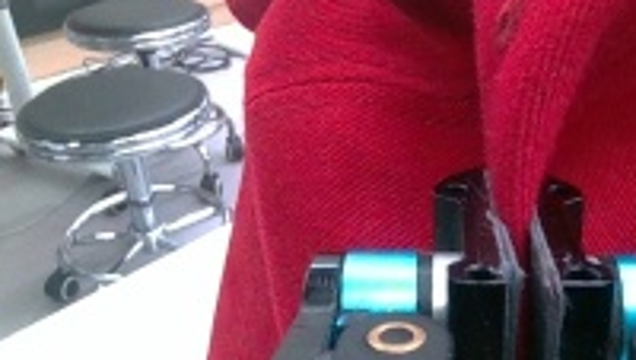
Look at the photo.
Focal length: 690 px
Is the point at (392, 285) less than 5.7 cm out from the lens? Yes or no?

No.

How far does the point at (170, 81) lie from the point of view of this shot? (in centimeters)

136.8 cm.

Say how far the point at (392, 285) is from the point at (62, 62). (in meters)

2.556 m.

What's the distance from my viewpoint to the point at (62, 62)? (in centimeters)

246.6 cm.

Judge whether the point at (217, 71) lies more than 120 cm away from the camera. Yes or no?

Yes.

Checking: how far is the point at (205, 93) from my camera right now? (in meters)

1.296 m.

